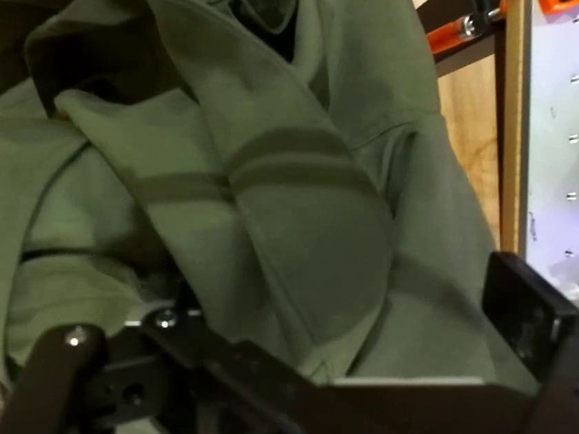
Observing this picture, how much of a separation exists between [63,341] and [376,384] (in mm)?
64

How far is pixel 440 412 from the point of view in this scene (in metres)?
0.091

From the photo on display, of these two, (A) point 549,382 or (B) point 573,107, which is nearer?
(A) point 549,382

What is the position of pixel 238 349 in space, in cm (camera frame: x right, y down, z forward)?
(-1.0, 2.5, 9.6)

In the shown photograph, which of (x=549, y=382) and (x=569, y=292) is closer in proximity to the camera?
(x=549, y=382)

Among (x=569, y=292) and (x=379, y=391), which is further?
(x=569, y=292)

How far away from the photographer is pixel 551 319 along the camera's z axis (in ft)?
0.428

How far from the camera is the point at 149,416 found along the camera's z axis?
11.5cm

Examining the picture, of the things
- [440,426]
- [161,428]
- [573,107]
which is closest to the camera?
[440,426]

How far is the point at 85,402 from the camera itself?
9.5 cm

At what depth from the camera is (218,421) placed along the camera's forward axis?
0.096m

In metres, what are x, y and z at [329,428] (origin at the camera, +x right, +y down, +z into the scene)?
(0.006, 0.031, 0.074)

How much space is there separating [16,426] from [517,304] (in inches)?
5.02

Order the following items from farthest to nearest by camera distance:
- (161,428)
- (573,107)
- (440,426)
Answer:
(573,107)
(161,428)
(440,426)

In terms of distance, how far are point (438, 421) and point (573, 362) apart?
0.029 meters

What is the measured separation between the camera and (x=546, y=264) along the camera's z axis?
1.245 ft

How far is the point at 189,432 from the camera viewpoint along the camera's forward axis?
106 millimetres

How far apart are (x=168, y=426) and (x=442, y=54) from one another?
49.5cm

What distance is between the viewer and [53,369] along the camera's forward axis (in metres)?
0.094

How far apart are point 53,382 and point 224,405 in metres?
0.032

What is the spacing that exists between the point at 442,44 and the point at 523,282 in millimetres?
406

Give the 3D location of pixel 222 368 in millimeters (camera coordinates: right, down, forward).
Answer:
(-12, 27, 90)

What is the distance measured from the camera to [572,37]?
0.365 meters
